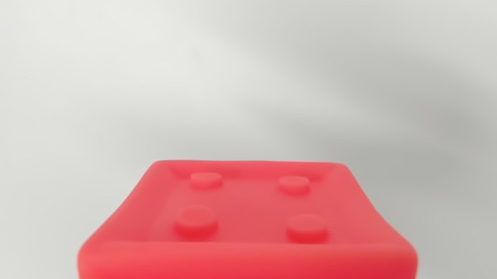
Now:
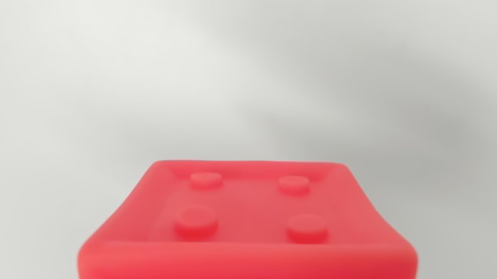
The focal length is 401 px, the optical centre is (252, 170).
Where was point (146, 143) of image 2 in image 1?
[70, 93]
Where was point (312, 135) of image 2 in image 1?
[234, 74]
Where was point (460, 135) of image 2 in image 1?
[381, 62]
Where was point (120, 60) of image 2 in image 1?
[35, 9]
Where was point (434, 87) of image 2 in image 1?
[350, 14]
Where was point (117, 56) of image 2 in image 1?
[31, 5]
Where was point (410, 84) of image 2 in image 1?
[325, 13]
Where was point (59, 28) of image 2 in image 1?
out of view
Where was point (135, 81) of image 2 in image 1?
[52, 29]
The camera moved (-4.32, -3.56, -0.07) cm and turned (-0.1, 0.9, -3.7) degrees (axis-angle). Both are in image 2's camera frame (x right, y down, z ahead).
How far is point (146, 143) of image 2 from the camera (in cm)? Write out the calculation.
Match in image 1: (70, 93)
Lens distortion: small
Corrected for the turn = (70, 93) rotated by (0.1, -0.9, 3.7) degrees = (68, 80)
Parallax in x = 68 - 146 = -78 px
Pixels from centre = 68 - 252 = -184 px
Depth = (focal length × move right - pixels from centre × move ahead) / parallax = (401 × (-4.32) - (-184) × (-0.07)) / (-78) = (-1732.32 - 12.88) / (-78) = -1745.2 / (-78) = 22.4 cm
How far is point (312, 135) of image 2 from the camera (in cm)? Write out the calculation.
Match in image 1: (234, 74)
Lens distortion: small
Corrected for the turn = (234, 74) rotated by (0.1, -0.9, 3.7) degrees = (234, 72)
Parallax in x = 234 - 312 = -78 px
Pixels from centre = 234 - 252 = -18 px
Depth = (focal length × move right - pixels from centre × move ahead) / parallax = (401 × (-4.32) - (-18) × (-0.07)) / (-78) = (-1732.32 - 1.26) / (-78) = -1733.58 / (-78) = 22.2 cm
